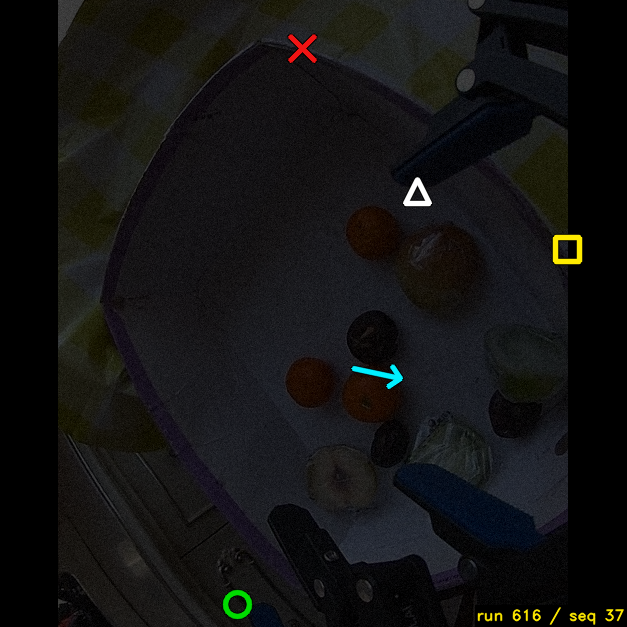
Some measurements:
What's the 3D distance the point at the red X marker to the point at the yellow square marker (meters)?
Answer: 0.214m
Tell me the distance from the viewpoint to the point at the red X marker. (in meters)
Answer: 0.136m
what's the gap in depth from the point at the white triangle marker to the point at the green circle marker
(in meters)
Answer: 0.142m
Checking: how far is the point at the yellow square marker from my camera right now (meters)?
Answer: 0.188m
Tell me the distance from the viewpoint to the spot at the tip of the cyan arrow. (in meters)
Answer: 0.261m
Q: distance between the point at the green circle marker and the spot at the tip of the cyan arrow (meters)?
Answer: 0.464m
